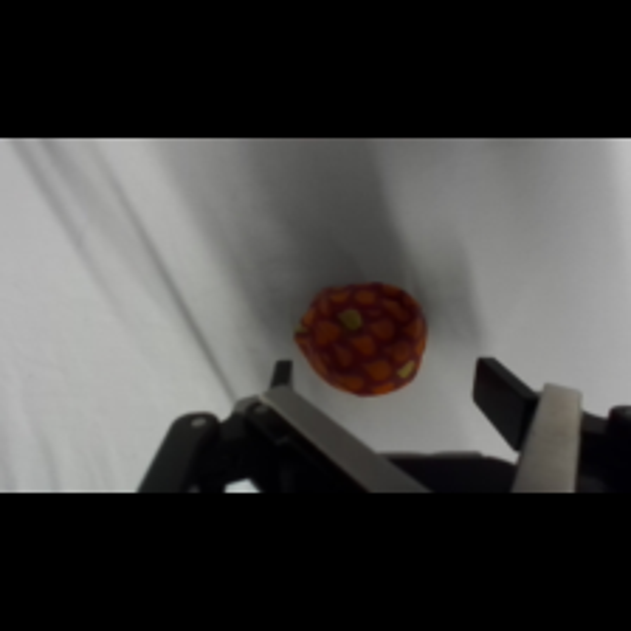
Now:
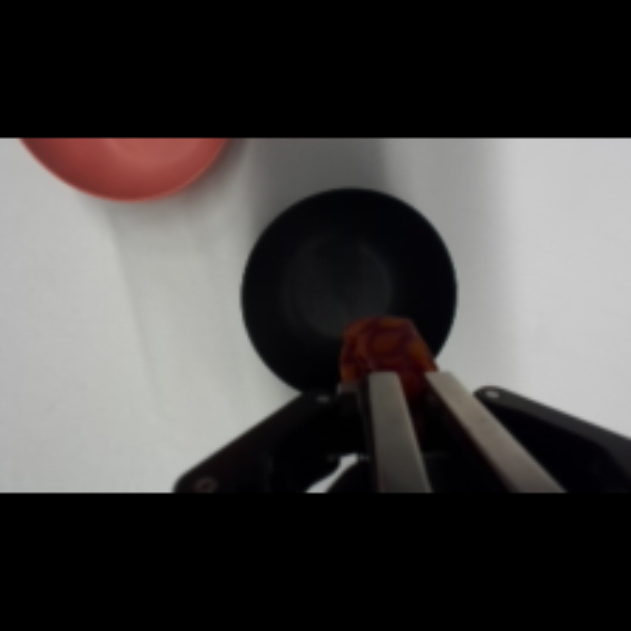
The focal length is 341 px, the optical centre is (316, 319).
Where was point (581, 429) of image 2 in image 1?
on the gripper
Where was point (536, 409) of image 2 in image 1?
on the gripper
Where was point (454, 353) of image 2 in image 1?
out of view
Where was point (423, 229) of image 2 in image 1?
out of view
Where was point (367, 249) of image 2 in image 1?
out of view
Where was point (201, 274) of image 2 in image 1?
out of view
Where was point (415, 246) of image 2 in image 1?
out of view
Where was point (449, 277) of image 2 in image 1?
out of view
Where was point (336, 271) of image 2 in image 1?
out of view
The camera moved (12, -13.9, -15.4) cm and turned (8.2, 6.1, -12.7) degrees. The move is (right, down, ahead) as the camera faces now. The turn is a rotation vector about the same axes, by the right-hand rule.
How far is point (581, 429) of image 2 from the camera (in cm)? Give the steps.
Match in image 1: it moves with the camera, so can't triangulate
Depth by eye: about 8.9 cm
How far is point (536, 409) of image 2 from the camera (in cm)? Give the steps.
Match in image 1: it moves with the camera, so can't triangulate
Depth by eye: about 9.8 cm
